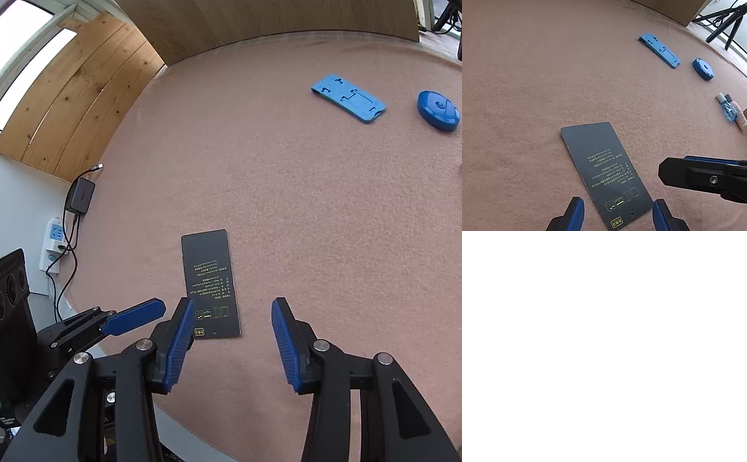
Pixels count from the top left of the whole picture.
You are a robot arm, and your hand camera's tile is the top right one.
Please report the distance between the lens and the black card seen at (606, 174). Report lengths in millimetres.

That's 152 millimetres.

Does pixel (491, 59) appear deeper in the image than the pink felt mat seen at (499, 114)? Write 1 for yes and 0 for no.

1

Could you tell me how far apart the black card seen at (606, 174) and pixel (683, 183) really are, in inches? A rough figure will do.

About 3 inches.

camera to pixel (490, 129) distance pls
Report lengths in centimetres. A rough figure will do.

14 centimetres.

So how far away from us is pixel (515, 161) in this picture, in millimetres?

Close to 133 millimetres.

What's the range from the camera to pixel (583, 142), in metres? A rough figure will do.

About 0.16 metres.

